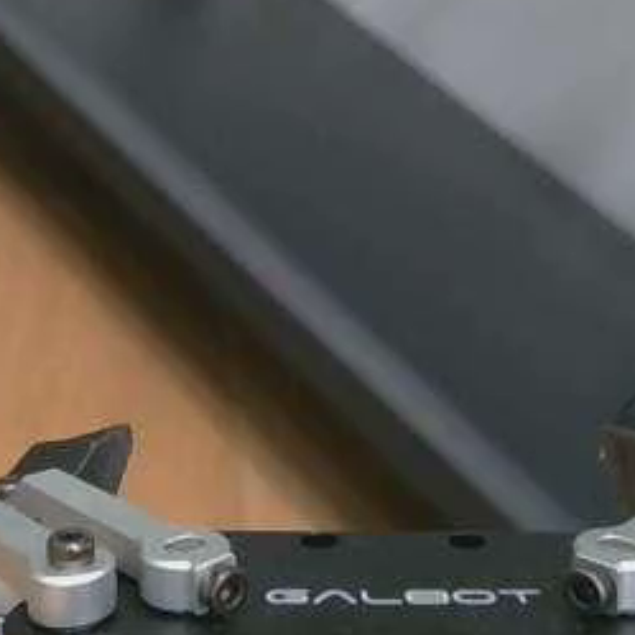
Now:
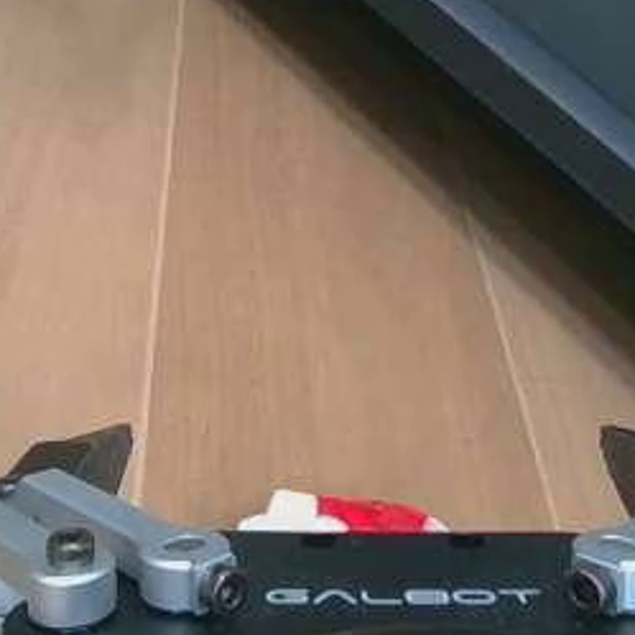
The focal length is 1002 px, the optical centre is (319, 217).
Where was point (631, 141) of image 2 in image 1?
[377, 361]
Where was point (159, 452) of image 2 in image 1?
out of view
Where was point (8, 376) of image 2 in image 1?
out of view
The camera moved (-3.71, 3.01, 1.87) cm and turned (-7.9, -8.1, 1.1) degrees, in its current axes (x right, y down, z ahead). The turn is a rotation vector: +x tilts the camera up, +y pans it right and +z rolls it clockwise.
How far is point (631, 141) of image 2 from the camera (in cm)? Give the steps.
Same point in image 1: (377, 361)
Lens distortion: small
Corrected for the turn = (377, 361) rotated by (7.9, 8.1, -1.1) degrees = (522, 220)
Shift in x = 522 − 631 = -109 px
Pixels from centre = 522 − 319 = 203 px
Depth = (focal length × move right − pixels from centre × move ahead) / shift = (1002 × (-3.71) − 203 × 1.87) / (-109) = (-3717.42 − 379.61) / (-109) = -4097.03 / (-109) = 37.6 cm
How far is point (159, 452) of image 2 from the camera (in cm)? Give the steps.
Same point in image 1: out of view, so can't triangulate
Depth ≈ 28.3 cm
